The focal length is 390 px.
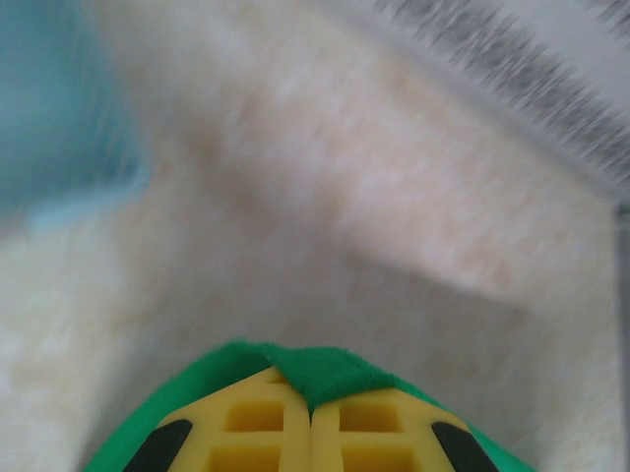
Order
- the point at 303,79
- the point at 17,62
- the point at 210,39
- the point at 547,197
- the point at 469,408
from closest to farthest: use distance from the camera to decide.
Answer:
the point at 17,62, the point at 210,39, the point at 303,79, the point at 469,408, the point at 547,197

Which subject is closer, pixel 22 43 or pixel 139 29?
pixel 22 43

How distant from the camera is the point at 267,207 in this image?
0.348m

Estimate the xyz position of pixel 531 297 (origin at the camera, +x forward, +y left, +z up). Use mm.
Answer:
(541, -313, -82)

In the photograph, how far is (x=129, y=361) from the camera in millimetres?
273

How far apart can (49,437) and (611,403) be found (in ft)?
2.497

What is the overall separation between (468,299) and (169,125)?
38.3 centimetres

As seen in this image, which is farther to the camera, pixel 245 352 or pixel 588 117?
pixel 588 117

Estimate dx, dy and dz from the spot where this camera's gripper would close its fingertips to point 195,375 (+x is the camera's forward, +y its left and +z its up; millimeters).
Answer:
(193, 85, -67)

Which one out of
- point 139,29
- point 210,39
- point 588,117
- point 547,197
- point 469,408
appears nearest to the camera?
point 139,29

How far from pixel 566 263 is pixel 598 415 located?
0.779ft

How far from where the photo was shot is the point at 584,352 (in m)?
0.594

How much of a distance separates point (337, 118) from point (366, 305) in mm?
196

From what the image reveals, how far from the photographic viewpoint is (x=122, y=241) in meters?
0.283

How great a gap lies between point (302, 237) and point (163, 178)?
0.132 meters

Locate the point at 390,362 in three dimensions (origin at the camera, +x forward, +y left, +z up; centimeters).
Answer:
(39.4, -8.3, -12.6)

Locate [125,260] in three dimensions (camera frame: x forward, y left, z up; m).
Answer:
(0.282, 0.134, -0.015)

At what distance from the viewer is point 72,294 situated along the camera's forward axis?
26.2 centimetres

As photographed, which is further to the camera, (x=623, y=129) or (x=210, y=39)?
(x=623, y=129)

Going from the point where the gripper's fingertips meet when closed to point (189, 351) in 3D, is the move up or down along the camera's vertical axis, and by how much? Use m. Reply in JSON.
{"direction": "down", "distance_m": 0.052}

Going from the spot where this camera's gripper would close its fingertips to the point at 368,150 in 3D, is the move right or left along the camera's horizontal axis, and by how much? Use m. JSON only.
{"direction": "right", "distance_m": 0.065}

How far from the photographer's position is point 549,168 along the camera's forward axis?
0.623 metres

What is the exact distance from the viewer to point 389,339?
39.8cm

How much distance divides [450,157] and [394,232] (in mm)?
148

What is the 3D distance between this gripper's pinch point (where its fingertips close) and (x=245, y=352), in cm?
22.7

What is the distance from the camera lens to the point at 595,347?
0.614 meters

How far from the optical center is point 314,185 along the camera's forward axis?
379 millimetres
